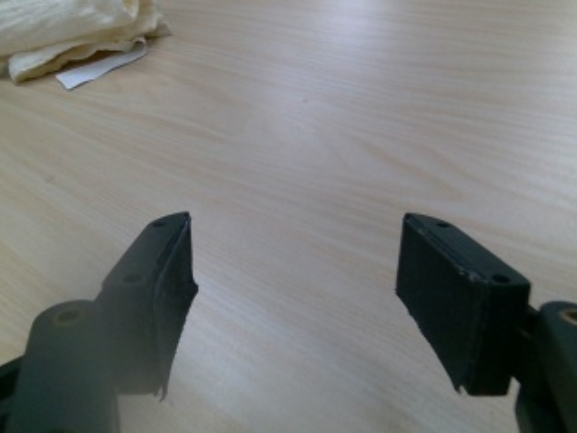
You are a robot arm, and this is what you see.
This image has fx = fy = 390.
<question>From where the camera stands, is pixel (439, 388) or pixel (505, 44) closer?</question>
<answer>Pixel (439, 388).</answer>
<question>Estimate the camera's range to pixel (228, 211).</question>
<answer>Approx. 189 millimetres.</answer>
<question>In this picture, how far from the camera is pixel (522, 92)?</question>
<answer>Approx. 231 millimetres.</answer>
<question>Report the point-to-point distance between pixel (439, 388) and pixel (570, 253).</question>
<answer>Approx. 79 millimetres.</answer>
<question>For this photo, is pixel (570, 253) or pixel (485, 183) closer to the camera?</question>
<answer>Pixel (570, 253).</answer>
